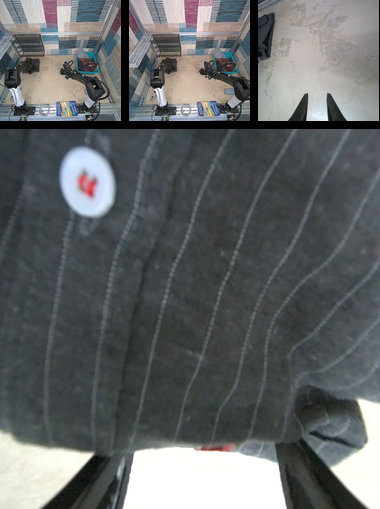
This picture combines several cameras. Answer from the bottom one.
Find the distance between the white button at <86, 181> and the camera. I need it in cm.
4.3 centimeters
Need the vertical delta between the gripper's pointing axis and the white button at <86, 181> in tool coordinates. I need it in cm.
up 9.1 centimeters
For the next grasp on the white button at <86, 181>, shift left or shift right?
left
